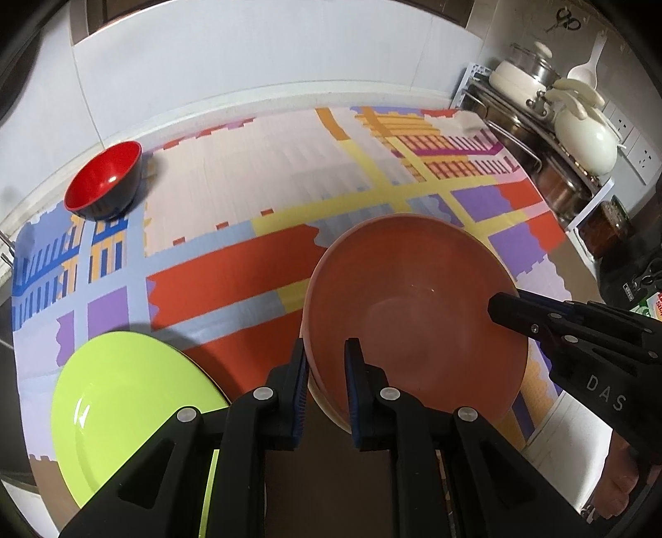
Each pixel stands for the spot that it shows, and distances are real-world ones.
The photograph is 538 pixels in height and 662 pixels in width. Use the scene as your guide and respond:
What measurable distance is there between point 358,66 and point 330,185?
0.273m

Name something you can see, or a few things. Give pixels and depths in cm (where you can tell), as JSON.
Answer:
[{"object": "large terracotta bowl", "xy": [414, 306], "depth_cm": 16.4}, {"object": "lime green plate", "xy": [124, 397], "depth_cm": 14.5}, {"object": "white kettle", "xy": [584, 137]}, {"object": "metal rack", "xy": [534, 137]}]

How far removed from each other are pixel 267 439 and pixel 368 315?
0.106 metres

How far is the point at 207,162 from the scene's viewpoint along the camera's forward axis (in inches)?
11.18

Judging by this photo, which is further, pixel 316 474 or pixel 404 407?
pixel 316 474

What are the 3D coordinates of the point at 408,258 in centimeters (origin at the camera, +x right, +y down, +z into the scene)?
(5.2, -1.5, 15.8)

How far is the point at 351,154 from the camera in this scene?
32.3 centimetres

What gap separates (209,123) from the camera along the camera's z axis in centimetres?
30.5

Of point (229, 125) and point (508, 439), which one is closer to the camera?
point (508, 439)

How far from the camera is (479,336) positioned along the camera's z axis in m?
0.144

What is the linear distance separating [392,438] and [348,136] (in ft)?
1.281

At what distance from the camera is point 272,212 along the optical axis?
258mm

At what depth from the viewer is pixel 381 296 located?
0.529ft

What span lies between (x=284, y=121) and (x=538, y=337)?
40.9 cm

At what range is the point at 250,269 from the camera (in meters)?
0.224

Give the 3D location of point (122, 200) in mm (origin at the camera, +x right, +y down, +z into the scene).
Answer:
(-233, -91, 206)

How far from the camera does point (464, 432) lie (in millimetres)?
56

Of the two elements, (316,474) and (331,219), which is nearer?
(316,474)
